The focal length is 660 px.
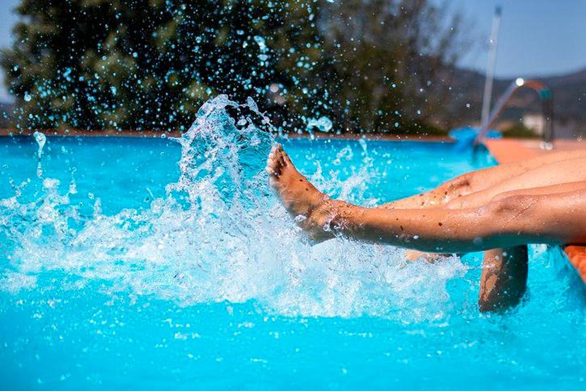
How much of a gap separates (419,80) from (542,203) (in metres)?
6.25

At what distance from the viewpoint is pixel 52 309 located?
83.9 inches

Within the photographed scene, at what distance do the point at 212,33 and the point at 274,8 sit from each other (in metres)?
0.60

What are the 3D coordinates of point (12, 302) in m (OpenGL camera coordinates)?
(-0.92, -0.35, -2.18)

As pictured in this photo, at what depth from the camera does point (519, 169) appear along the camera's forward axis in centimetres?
249

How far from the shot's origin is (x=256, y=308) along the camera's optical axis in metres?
2.15

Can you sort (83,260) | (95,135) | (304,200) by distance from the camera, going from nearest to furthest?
(304,200) < (83,260) < (95,135)

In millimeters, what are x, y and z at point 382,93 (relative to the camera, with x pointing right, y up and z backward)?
(943, 1075, -7027)

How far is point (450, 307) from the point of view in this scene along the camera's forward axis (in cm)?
221

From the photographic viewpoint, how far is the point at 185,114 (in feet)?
18.2

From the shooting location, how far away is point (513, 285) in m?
2.21

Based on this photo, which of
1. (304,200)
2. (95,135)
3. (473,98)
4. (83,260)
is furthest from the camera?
(473,98)

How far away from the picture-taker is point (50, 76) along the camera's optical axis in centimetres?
601

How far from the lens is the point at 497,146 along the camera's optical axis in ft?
19.0

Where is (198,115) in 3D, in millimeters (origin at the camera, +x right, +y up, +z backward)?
(-388, 328, -2740)

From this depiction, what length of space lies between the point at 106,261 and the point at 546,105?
13.5 feet

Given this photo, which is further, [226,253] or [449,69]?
[449,69]

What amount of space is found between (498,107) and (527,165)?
3054 millimetres

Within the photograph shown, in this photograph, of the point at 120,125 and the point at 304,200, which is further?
the point at 120,125

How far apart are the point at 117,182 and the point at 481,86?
579 cm

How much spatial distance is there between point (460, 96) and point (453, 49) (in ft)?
2.11

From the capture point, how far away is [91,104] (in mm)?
6078
